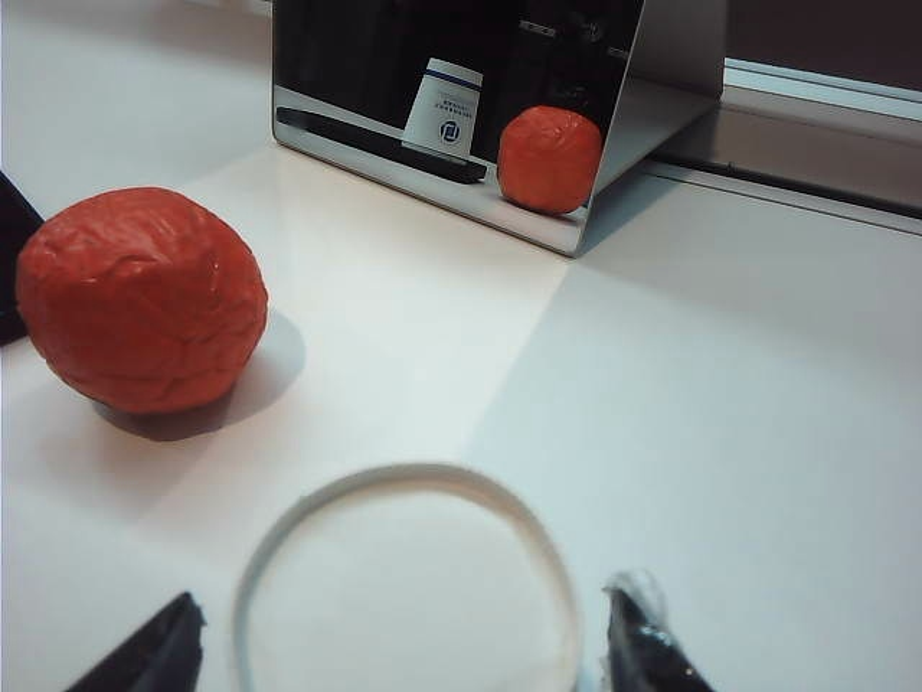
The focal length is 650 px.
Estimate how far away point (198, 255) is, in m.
0.200
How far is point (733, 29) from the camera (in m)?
0.436
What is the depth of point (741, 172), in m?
0.375
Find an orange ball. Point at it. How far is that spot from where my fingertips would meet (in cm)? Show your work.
Where the fingertips would meet: pixel (408, 599), depth ≈ 9.6 cm
Orange ball: pixel (141, 296), depth ≈ 19.0 cm
Forward = object depth - fingertip depth = 19.0 - 9.6 = 9.4 cm
Right of the fingertips ≈ -8.6 cm
Down from the fingertips ≈ -5.1 cm
Total distance = sqrt(forward^2 + right^2 + down^2) = sqrt(9.4^2 + (-8.6)^2 + (-5.1)^2) = 13.7 cm
